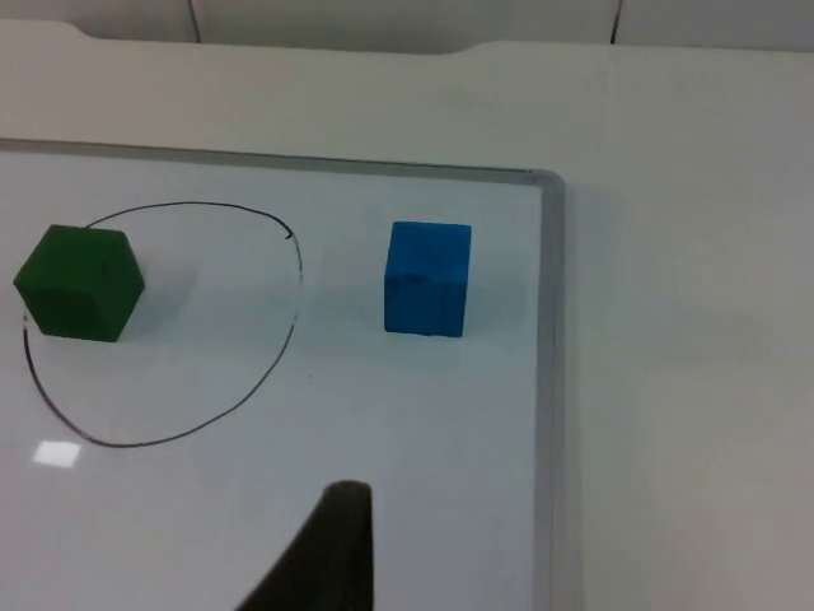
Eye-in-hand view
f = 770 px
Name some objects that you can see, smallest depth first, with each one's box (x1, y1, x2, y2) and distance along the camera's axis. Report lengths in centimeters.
1. whiteboard: [0, 151, 544, 611], 43.6 cm
2. green cube: [14, 225, 145, 342], 44.8 cm
3. blue cube: [384, 221, 472, 337], 45.0 cm

